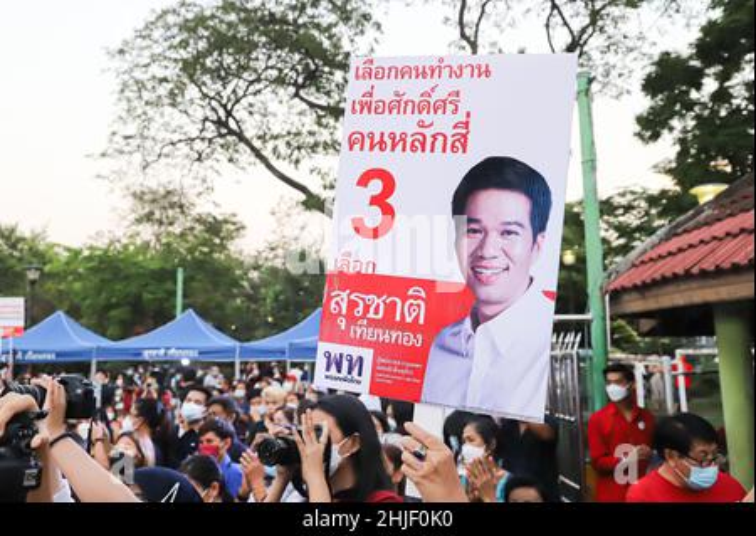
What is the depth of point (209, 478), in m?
3.500
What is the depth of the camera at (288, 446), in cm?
237.7
